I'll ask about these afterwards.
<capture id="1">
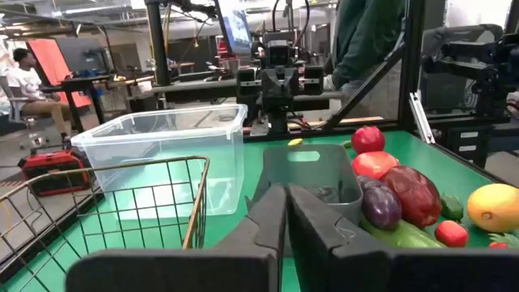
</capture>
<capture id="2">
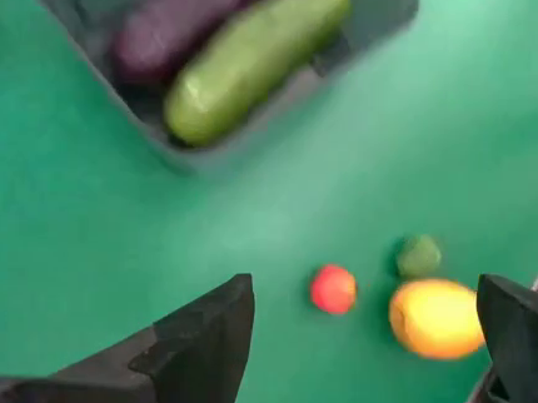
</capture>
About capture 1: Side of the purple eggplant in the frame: right.
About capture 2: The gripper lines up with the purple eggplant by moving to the left.
